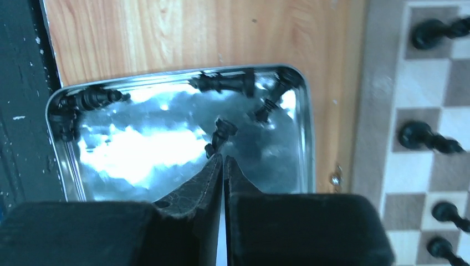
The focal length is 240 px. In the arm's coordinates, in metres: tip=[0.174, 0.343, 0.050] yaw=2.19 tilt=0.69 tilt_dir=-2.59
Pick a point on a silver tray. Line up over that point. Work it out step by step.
Silver tray: at (136, 154)
Spot straight below the gripper: (223, 146)
Offset right in the picture ~ -0.066 m
Offset up in the picture ~ -0.005 m
Picture right, in the arm's axes = (cos(yaw), sin(yaw)) = (cos(2.19), sin(2.19)) = (-0.580, 0.814)
Picture up, in the arm's axes = (-sin(yaw), cos(yaw)) = (-0.814, -0.580)
Move = offset right * picture right + offset up * picture up = -0.066 * (-0.580, 0.814) + (-0.005) * (-0.814, -0.580) = (0.042, -0.051) m
Target = tip + move = (0.174, 0.343) + (0.042, -0.051) = (0.216, 0.292) m
Distance to move = sqrt(0.042**2 + (-0.051)**2) = 0.066 m
Lined up before the move (within 0.02 m)? 0.066 >= 0.02, so no
